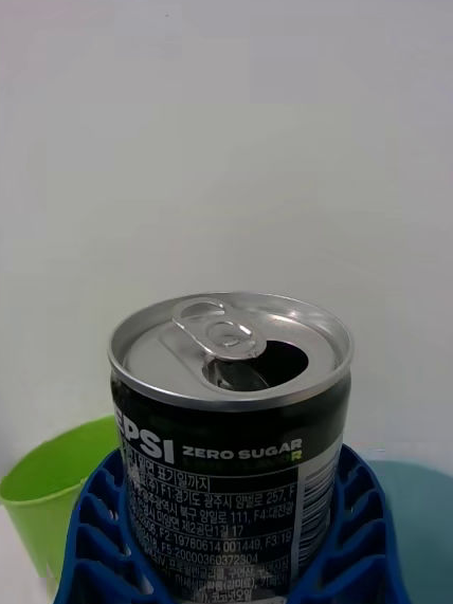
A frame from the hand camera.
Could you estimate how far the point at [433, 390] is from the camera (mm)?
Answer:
Somewhere near 276 mm.
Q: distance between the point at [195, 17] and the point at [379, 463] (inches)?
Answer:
My estimate is 14.1 in.
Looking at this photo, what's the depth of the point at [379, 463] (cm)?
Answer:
About 29.0 cm.
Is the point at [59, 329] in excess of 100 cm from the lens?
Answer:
No.
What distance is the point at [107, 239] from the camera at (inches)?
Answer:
Roughly 17.2 in.
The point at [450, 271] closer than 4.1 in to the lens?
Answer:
No.
